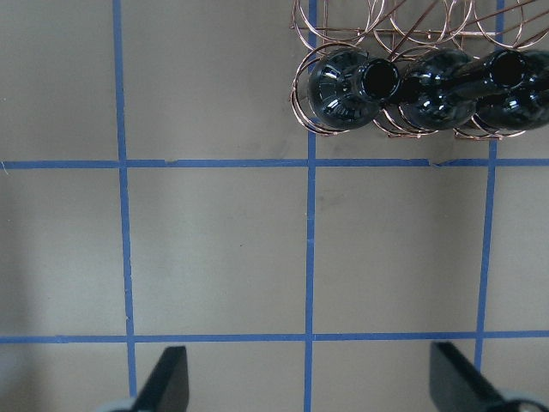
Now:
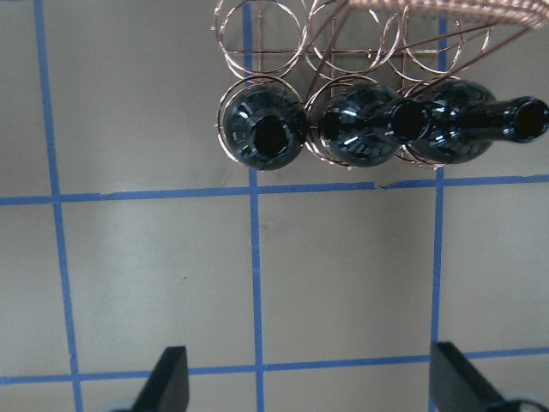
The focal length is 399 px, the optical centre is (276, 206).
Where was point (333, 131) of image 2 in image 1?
[410, 96]
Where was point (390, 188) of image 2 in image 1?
[444, 165]
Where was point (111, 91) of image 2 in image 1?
[181, 62]
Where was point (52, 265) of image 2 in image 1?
[115, 228]
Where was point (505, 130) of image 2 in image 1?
out of view
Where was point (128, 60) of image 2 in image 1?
[199, 33]
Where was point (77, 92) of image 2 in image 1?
[149, 62]
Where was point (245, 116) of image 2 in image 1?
[333, 76]
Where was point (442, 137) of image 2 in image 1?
[515, 103]
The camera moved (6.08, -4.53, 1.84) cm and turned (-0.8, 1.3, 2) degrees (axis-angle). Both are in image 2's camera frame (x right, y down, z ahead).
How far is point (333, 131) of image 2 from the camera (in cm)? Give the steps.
Match in image 1: (410, 96)
Lens distortion: small
With the camera's turn undone = (410, 96) rotated by (0.8, -1.3, -2) degrees = (397, 86)
Parallax in x = 397 - 333 = 64 px
Pixels from centre = 397 - 276 = 121 px
Depth = (focal length * move right - pixels from centre * move ahead) / parallax = (399 * 6.08 - 121 * 1.84) / 64 = (2425.92 - 222.64) / 64 = 2203.28 / 64 = 34.4 cm
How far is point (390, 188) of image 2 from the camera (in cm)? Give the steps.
Match in image 1: (444, 165)
Lens distortion: small
With the camera's turn undone = (444, 165) rotated by (0.8, -1.3, -2) degrees = (432, 154)
Parallax in x = 432 - 390 = 42 px
Pixels from centre = 432 - 276 = 156 px
Depth = (focal length * move right - pixels from centre * move ahead) / parallax = (399 * 6.08 - 156 * 1.84) / 42 = (2425.92 - 287.04) / 42 = 2138.88 / 42 = 50.9 cm
